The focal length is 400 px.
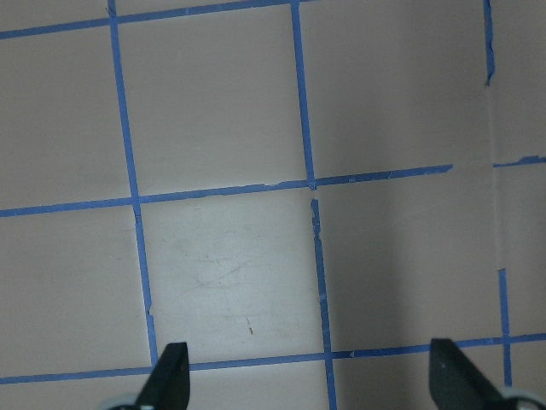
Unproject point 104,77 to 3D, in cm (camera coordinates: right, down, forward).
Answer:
(-22.6, -16.4, 51.6)

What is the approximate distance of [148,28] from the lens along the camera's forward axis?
19.98 inches

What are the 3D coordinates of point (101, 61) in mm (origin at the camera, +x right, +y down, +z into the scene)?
(-229, -184, 514)

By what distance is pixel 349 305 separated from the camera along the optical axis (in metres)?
0.54

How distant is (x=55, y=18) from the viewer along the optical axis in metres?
0.51

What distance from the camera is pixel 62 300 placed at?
54.7 centimetres

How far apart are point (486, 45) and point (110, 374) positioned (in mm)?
661

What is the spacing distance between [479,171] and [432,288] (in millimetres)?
165

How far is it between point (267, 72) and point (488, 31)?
11.06 inches

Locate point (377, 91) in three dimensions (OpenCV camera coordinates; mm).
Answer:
(125, -143, 509)

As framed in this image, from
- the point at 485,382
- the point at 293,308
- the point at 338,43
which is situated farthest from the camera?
the point at 293,308

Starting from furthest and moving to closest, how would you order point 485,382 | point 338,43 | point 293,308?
point 293,308 → point 338,43 → point 485,382

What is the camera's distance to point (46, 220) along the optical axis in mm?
537

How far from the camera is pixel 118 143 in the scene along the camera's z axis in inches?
20.65

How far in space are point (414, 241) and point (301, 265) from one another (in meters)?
0.15

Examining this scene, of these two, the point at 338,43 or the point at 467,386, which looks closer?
the point at 467,386

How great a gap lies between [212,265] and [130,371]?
190mm

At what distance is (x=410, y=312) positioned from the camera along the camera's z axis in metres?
0.54

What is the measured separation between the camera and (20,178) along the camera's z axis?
1.748 ft

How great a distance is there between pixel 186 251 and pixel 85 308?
162 millimetres

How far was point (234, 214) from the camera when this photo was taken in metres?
0.53

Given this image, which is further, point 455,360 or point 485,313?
point 485,313

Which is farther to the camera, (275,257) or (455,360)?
(275,257)
